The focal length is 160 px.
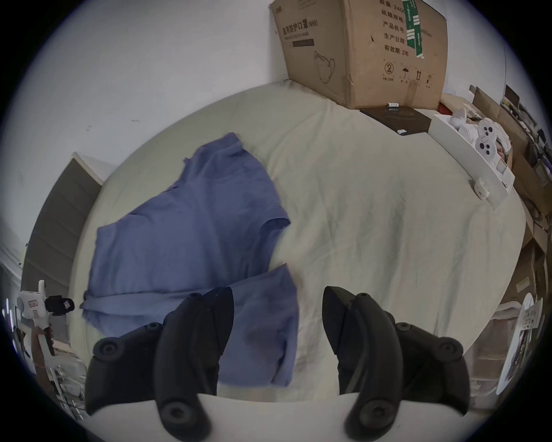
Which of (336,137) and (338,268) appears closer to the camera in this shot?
(338,268)

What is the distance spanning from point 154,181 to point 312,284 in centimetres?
49.3

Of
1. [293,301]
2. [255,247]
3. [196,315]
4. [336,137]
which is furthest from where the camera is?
[336,137]

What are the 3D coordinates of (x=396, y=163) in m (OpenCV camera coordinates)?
(0.226, -0.108, 0.239)

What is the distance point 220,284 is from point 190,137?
1.734 feet

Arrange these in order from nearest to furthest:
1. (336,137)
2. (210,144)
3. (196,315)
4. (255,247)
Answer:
(196,315), (255,247), (336,137), (210,144)

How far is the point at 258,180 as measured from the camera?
0.27 m

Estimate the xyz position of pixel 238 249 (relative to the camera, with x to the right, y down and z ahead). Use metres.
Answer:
(-0.051, 0.038, 0.217)

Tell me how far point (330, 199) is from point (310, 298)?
141mm

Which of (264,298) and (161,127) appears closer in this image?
(264,298)

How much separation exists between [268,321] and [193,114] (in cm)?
95.8

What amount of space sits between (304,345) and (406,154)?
1.244 ft

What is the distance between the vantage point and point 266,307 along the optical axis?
0.545 ft

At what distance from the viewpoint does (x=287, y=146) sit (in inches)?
12.38

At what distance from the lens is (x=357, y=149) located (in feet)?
0.90

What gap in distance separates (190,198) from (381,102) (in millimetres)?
607

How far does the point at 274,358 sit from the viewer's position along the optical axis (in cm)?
13.6

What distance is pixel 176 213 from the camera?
0.28 m

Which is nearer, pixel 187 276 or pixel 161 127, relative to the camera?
pixel 187 276

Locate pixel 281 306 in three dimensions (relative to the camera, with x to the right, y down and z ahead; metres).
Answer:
(0.006, 0.094, 0.166)

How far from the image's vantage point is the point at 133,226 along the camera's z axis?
30.2cm

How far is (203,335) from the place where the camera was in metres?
0.06

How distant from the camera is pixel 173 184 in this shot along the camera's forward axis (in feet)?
1.07
